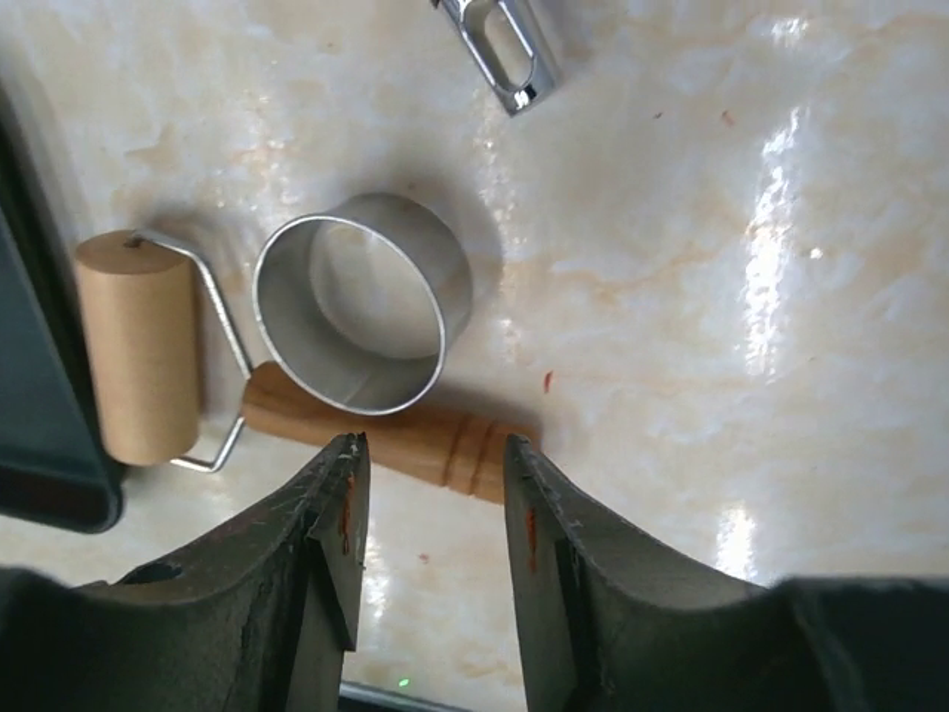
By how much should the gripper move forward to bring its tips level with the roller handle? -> 2 inches
